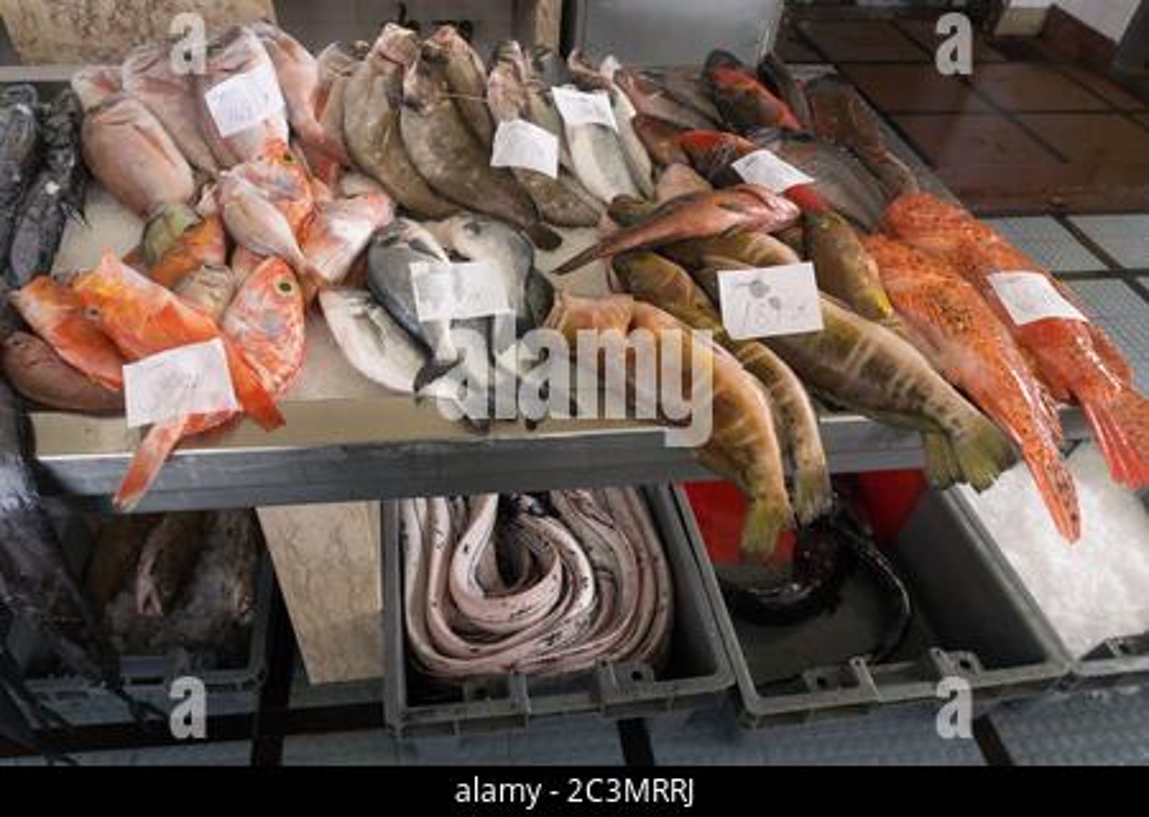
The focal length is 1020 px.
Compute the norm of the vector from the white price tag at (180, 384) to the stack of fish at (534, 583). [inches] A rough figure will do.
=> Close to 24 inches.
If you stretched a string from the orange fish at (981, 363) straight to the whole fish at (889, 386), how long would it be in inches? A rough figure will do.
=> Around 4 inches.
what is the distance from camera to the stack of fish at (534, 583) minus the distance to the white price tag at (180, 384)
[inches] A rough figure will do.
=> 18 inches behind.
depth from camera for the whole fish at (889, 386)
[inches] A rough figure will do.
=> Approximately 40 inches.
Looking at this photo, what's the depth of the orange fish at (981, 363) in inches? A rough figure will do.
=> Approximately 41 inches.
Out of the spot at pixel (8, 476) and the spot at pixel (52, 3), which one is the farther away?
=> That would be the spot at pixel (52, 3).
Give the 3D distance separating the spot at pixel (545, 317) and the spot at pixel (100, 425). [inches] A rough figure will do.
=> About 17 inches, straight-line.
